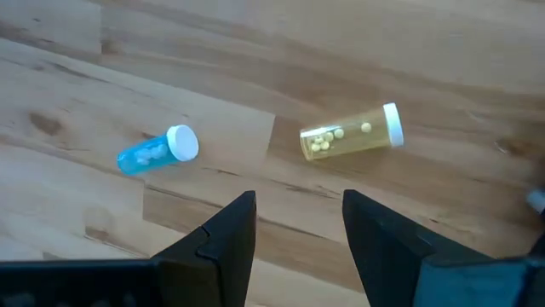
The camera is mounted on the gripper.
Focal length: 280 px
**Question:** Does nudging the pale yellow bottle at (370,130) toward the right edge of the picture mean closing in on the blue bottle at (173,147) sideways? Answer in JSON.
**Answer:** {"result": "no"}

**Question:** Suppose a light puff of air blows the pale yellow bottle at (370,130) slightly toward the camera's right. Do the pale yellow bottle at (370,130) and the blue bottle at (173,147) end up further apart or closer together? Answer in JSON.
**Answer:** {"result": "further apart"}

